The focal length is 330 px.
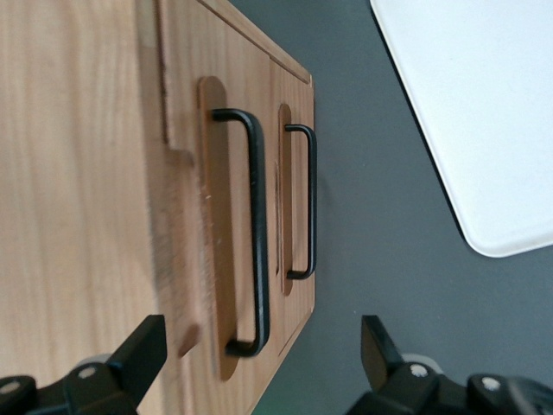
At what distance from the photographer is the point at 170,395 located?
0.177m

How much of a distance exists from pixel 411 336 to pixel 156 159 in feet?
1.447

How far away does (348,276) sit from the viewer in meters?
0.489

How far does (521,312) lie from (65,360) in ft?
1.589

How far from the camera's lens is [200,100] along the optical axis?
0.193 m

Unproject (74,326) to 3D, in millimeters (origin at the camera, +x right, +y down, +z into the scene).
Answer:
(-122, 70, 195)

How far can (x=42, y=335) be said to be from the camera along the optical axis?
208 millimetres

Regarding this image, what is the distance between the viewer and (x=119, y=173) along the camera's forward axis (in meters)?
0.166

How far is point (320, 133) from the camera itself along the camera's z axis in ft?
1.555

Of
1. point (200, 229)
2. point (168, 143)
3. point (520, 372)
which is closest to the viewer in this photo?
point (168, 143)

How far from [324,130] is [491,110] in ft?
0.672

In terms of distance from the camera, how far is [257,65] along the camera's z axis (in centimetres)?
26.9

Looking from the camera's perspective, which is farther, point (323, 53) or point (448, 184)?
point (323, 53)

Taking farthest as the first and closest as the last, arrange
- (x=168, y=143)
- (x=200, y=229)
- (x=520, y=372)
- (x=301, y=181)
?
(x=520, y=372), (x=301, y=181), (x=200, y=229), (x=168, y=143)

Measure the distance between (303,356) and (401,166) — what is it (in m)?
0.333

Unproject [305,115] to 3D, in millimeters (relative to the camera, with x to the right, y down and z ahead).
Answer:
(31, -115, 414)

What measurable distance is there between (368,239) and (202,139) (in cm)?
33.4

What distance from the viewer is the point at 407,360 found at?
10.5 centimetres

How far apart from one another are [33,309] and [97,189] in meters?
0.101

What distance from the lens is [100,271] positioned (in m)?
0.181

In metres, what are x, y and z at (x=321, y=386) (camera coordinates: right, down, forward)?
(0.066, 0.287, 0.530)

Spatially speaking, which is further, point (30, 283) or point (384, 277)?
point (384, 277)
